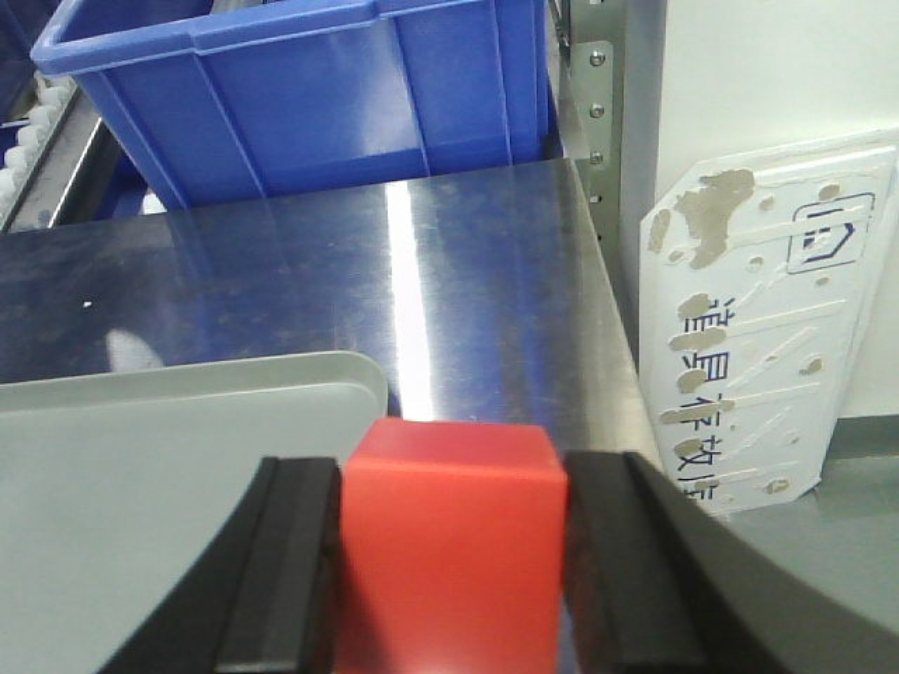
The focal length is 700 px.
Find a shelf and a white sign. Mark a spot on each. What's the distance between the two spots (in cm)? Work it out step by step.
Shelf: at (21, 157), depth ≈ 65.8 cm
White sign: at (759, 323), depth ≈ 92.6 cm
Gap across the image ≈ 82.4 cm
Depth gap = 92.6 - 65.8 = 26.8 cm
Distance = √(gap across the image² + depth gap²) = √(82.4² + 26.8²) = 86.6 cm
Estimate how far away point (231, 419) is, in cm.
37.6
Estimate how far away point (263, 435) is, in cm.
36.5
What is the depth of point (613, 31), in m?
0.63
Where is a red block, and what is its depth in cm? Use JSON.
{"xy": [453, 527], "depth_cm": 10.2}
